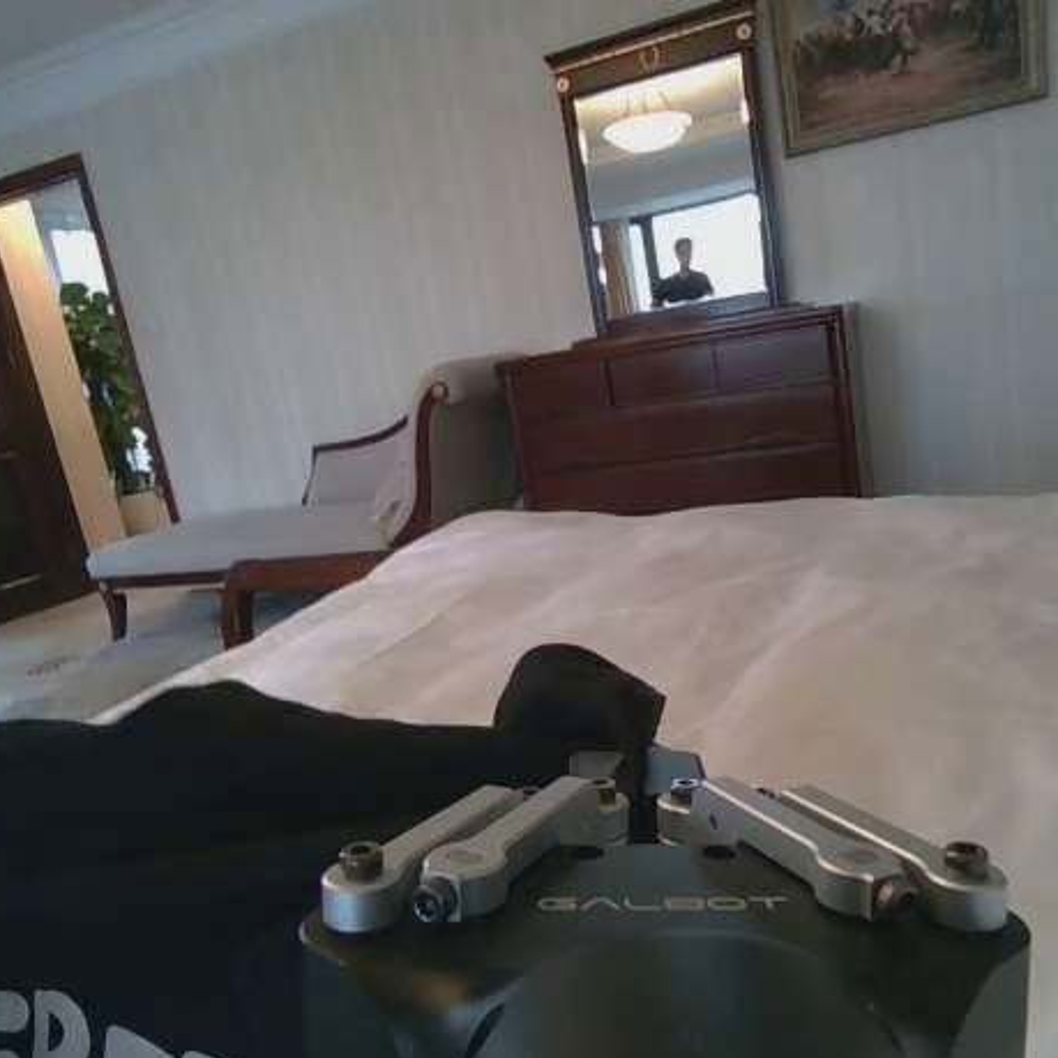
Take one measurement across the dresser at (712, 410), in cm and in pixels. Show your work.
Actual size ≈ 112.5 cm
Edge pixels: (515, 429), (855, 398)
Apparent size = √((855 - 515)² + (429 - 398)²) = 341 px
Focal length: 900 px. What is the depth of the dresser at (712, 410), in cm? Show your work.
Distance = focal length × actual size / apparent size = 900 × 112.5 / 341 = 296.9 cm
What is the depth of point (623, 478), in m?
3.027
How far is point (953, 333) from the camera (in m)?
3.000
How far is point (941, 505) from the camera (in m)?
1.237
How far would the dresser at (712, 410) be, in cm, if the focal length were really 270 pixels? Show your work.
Distance = focal length × actual size / apparent size = 270 × 112.5 / 341 = 89.1 cm
